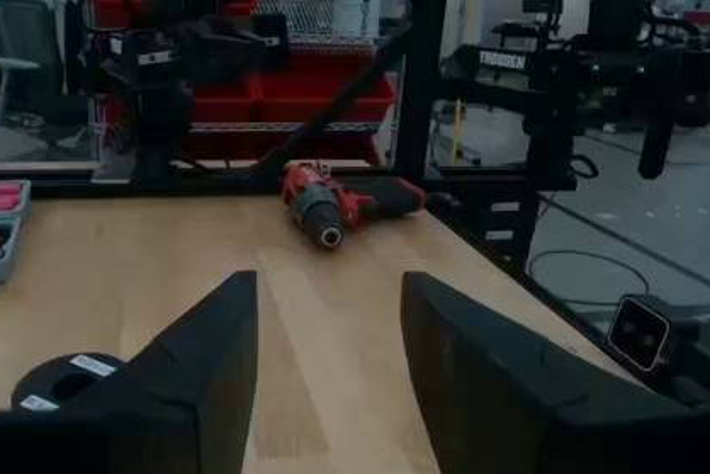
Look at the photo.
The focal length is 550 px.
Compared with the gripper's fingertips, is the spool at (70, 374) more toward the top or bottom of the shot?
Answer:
The spool at (70, 374) is closer to the bottom edge than the gripper's fingertips.
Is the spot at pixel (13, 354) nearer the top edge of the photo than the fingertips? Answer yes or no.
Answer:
No.
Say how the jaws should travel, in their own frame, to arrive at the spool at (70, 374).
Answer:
You'd move 13.8 cm left, 15.6 cm down and 17.9 cm forward.
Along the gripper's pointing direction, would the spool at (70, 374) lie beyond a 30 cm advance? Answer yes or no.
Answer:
no
